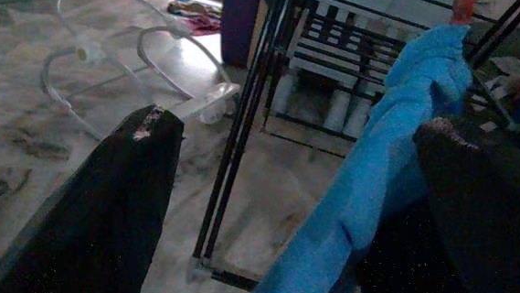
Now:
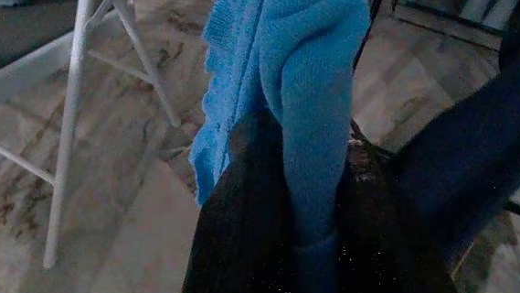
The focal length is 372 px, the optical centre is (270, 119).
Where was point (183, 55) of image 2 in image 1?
[29, 186]
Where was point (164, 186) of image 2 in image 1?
out of view
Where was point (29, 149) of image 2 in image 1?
out of view
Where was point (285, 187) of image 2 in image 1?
on the gripper
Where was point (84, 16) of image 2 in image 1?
out of view
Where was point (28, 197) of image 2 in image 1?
out of view
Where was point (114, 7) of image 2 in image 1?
out of view
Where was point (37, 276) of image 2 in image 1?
out of view
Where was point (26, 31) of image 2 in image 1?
out of view
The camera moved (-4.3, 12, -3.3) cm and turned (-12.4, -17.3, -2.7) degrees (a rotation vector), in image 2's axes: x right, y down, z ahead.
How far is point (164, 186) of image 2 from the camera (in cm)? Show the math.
In image 1: out of view, so can't triangulate
Depth by eye ≈ 85.4 cm
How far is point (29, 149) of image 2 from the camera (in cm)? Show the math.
In image 1: out of view, so can't triangulate
Depth by eye ≈ 87.8 cm
